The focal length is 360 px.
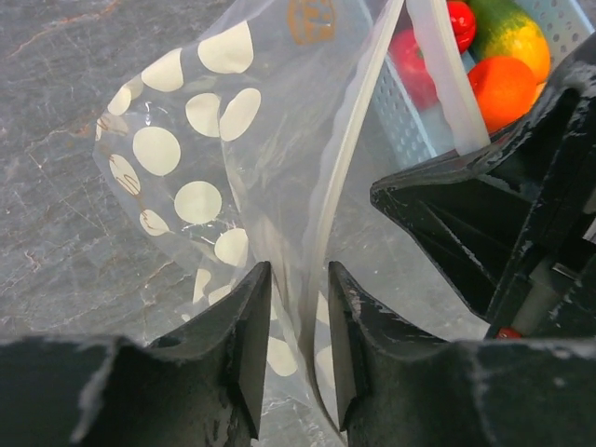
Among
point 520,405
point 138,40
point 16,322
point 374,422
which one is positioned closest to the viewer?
point 520,405

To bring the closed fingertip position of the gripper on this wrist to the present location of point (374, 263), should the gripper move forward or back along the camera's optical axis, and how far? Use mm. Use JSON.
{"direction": "forward", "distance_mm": 207}

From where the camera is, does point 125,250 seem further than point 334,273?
Yes

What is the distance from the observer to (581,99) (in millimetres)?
71

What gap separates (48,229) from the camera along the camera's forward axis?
349 millimetres

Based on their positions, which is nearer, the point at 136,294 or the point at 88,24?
the point at 136,294

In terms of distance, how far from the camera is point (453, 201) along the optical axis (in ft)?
0.439

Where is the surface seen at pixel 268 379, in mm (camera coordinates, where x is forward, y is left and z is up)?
(322, 31, -139)

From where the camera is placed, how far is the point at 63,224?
0.351 metres

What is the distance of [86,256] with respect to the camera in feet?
1.128

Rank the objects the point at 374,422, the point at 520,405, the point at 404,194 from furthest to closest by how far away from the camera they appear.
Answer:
the point at 404,194 → the point at 374,422 → the point at 520,405

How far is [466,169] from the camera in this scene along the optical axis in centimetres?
11.6

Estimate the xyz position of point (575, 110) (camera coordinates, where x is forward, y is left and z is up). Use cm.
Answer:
(7.3, -5.5, 2.3)

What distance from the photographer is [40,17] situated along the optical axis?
0.416 metres

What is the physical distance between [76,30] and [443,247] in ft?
1.554

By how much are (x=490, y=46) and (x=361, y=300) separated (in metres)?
0.392

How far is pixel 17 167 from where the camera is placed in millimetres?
365

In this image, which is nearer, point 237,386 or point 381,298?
point 237,386

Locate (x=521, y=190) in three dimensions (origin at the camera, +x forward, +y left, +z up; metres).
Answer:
(0.105, -0.063, 0.009)

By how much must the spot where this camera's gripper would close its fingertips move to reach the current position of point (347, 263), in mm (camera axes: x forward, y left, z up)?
(206, -45, -20)

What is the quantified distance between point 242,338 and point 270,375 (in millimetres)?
269

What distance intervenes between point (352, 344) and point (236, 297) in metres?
0.044

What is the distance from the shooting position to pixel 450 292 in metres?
0.352

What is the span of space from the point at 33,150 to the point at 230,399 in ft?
1.384

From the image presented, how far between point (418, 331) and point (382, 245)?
11.19 inches

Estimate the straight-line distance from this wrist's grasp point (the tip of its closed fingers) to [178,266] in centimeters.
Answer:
23.0

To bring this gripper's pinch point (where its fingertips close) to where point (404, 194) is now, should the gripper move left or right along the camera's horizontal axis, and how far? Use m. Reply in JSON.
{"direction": "right", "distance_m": 0.046}
